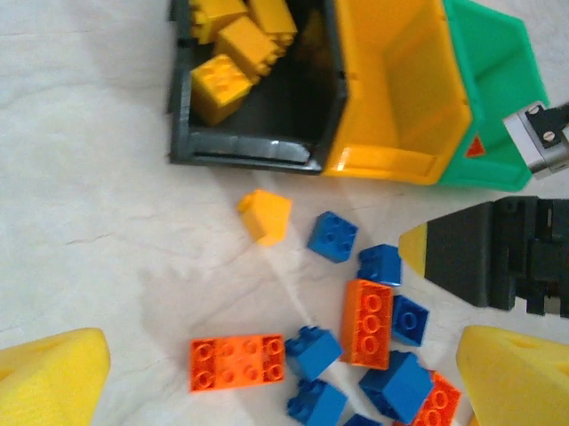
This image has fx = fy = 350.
The orange flat brick at [236, 362] — how far ahead of the fingertips along the approach axis (cm)? Leave out the unit.
=> 9.3
Q: lateral offset of the orange flat brick at [236, 362] from the end effector's fingertips. I need it in cm.
=> 2.8 to the left
How far above or below the gripper's pointing line is the orange flat brick at [236, 362] in the wrist camera image (cm)?
=> 11.3 down
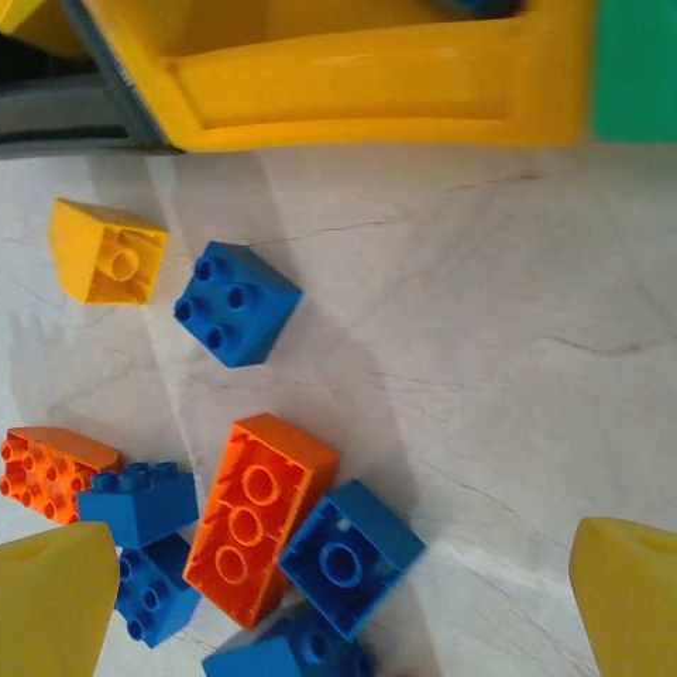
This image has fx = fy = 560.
The oblong orange-red plastic brick at [258, 515] — how far ahead of the fingertips along the approach axis (cm)? Leave out the unit.
=> 6.8
Q: lateral offset of the oblong orange-red plastic brick at [258, 515] from the end effector's fingertips. I need it in cm.
=> 2.6 to the left
How far above or below the gripper's pointing line is the yellow plastic brick at [107, 254] in the wrist camera image (cm)?
=> 1.2 up
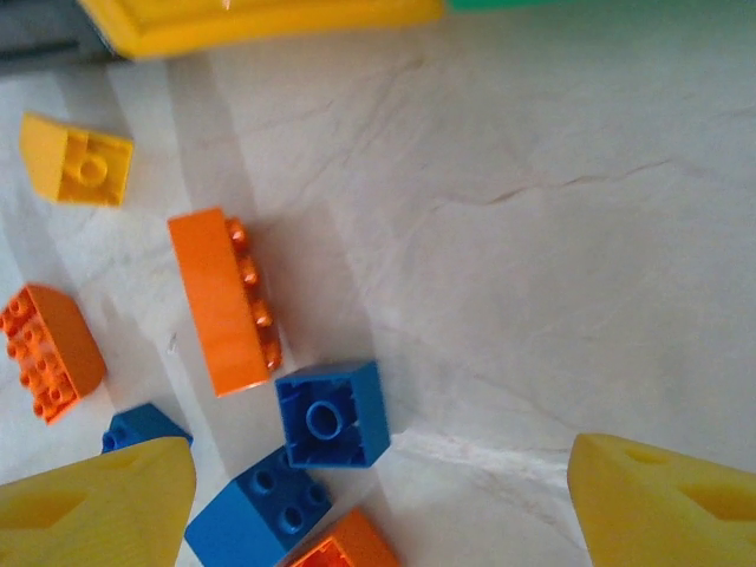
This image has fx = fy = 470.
The orange brick at [221, 298] — how far ahead of the fingertips along the approach axis (cm)? Leave out the unit.
=> 7.3
Q: lateral offset of the blue brick at [333, 414] from the end effector's fingertips. I need it in cm.
=> 1.5 to the left
